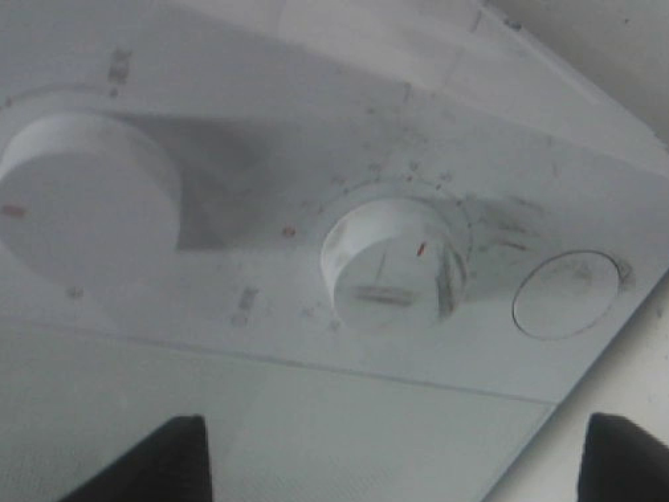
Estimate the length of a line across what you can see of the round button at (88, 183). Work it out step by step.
Real span ~ 3.7 cm
Edges: (71, 284), (100, 115)
Span in the image = sqrt((100 - 71)**2 + (284 - 115)**2) = 171 px
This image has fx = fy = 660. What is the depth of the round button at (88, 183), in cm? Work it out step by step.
Distance = focal length * real span / span in the image = 660 * 3.7 / 171 = 14.3 cm
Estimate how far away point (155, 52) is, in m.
0.135
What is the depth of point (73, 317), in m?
0.171
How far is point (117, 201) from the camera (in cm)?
13.6
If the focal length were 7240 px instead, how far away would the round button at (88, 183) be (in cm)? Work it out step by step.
Distance = focal length * real span / span in the image = 7240 * 3.7 / 171 = 156.7 cm
